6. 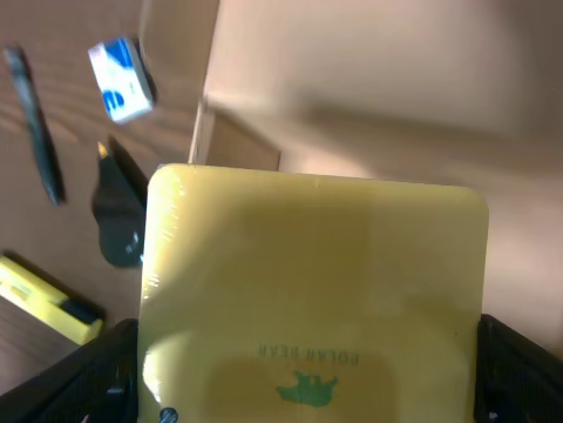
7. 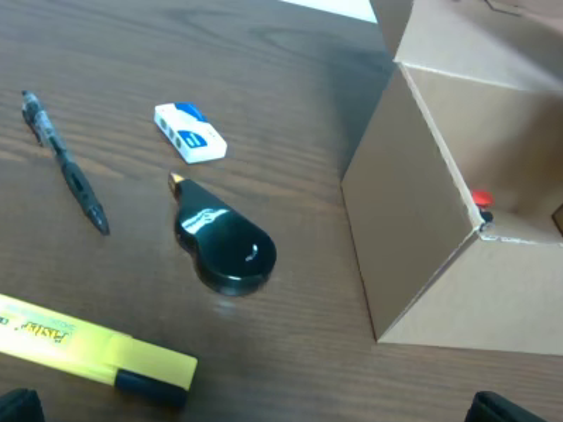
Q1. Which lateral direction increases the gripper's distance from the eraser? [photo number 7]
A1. right

